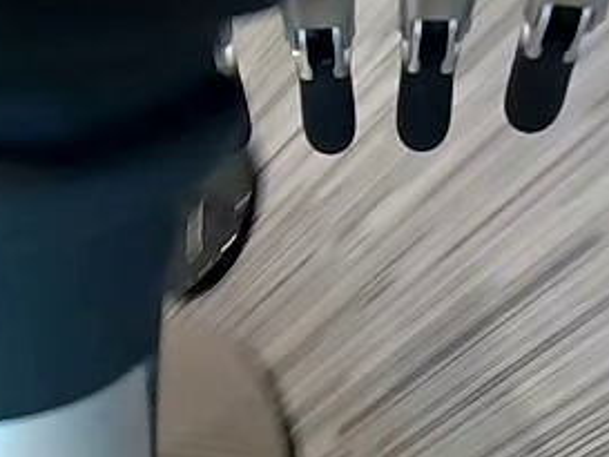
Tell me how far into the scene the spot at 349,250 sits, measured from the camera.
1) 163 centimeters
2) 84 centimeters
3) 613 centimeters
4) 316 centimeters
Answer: 2)
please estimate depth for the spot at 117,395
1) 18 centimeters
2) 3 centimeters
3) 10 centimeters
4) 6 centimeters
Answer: 3)
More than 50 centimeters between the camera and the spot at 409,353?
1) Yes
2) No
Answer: 1)
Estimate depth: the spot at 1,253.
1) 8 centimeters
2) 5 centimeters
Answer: 1)
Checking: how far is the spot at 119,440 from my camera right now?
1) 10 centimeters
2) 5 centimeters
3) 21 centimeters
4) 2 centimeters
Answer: 1)
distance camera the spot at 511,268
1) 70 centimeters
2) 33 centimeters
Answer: 1)
